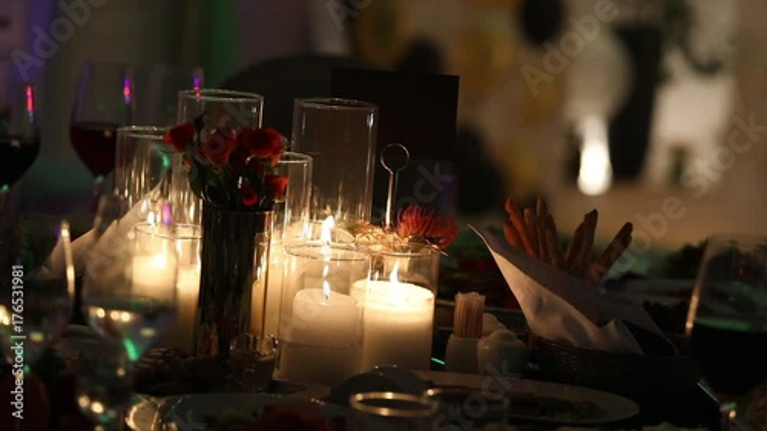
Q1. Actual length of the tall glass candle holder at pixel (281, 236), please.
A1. Maybe 0.20 m.

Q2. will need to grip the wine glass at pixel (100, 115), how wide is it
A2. It's about 0.07 m across.

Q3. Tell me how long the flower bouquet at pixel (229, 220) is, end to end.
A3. Maybe 0.23 m.

